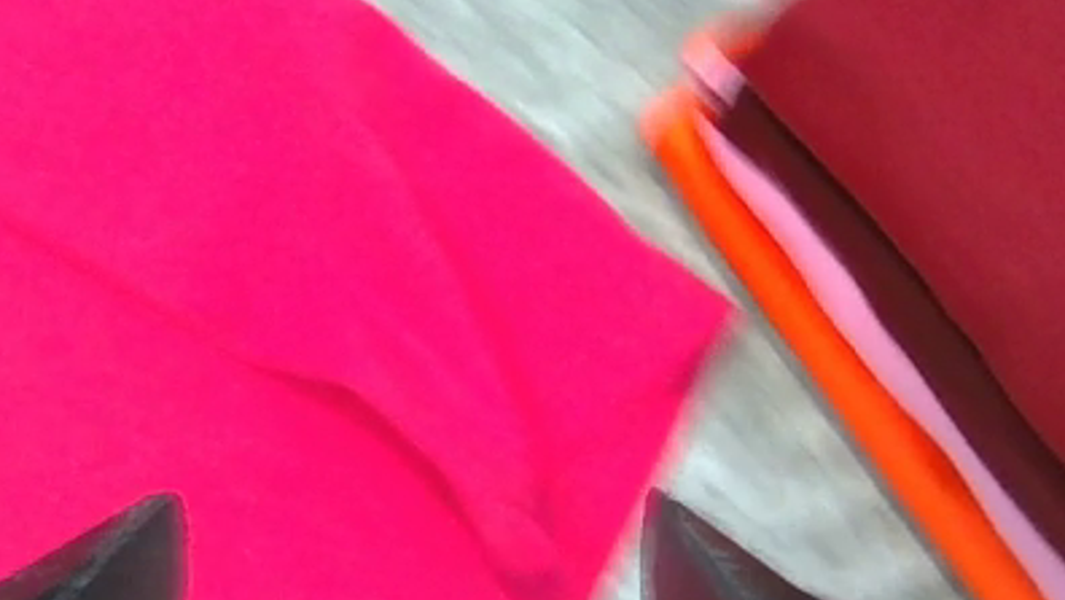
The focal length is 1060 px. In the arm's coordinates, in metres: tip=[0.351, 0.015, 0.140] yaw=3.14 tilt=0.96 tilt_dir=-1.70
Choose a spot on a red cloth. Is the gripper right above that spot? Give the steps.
Red cloth: at (9, 203)
Spot straight below the gripper: (344, 501)
Error right in the picture ~ -0.084 m
Error up in the picture ~ 0.074 m
Picture right, in the arm's axes = (cos(yaw), sin(yaw)) = (cos(3.14), sin(3.14)) = (-1.000, 0.002)
Picture up, in the arm's axes = (-sin(yaw), cos(yaw)) = (-0.002, -1.000)
Move = error right * picture right + error up * picture up = -0.084 * (-1.000, 0.002) + 0.074 * (-0.002, -1.000) = (0.084, -0.074) m
Goal = tip + move = (0.351, 0.015) + (0.084, -0.074) = (0.435, -0.059) m
Length of the move = sqrt(0.084**2 + (-0.074)**2) = 0.112 m
Lined up (within 0.02 m)? 0.112 >= 0.02, so no
